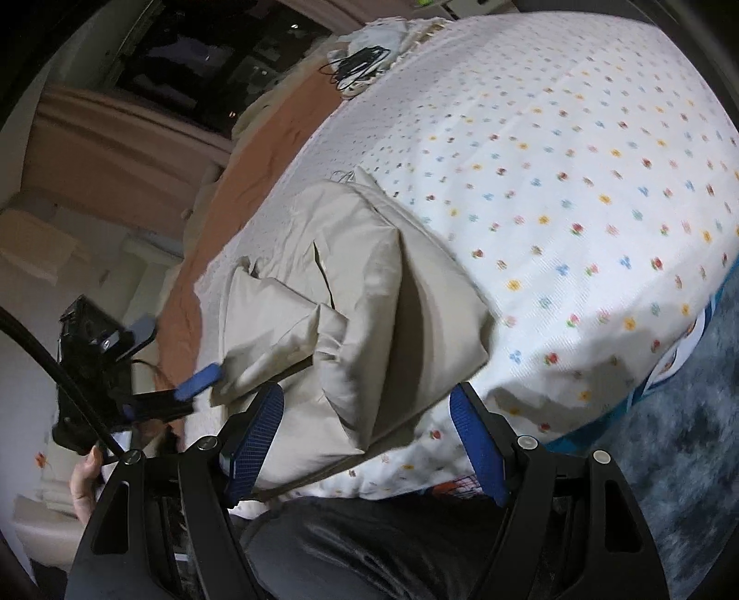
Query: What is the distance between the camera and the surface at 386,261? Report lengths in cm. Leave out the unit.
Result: 19.0
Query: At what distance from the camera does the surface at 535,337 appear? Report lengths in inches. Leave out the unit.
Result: 6.0
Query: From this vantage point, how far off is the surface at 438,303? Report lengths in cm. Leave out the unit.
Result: 17.8
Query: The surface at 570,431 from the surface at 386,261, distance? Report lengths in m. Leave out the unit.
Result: 0.167
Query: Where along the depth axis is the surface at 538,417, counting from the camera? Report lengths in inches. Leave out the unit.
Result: 5.7
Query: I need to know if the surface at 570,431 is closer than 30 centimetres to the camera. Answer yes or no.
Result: Yes
